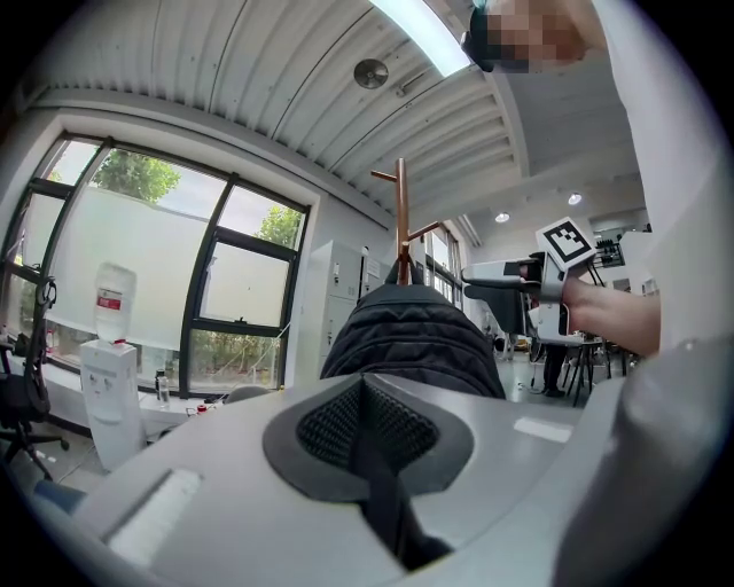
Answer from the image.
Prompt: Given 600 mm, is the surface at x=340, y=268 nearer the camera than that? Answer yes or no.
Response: No.

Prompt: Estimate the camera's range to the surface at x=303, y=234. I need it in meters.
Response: The camera is 1.944 m from the surface at x=303, y=234.

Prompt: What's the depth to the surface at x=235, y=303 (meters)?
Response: Somewhere near 1.419 m.

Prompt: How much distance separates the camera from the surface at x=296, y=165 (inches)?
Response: 60.9 in or so.

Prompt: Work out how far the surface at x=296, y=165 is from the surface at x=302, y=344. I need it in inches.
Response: Approximately 72.0 in.

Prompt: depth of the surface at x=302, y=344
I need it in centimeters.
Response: It's roughly 141.3 cm from the lens.

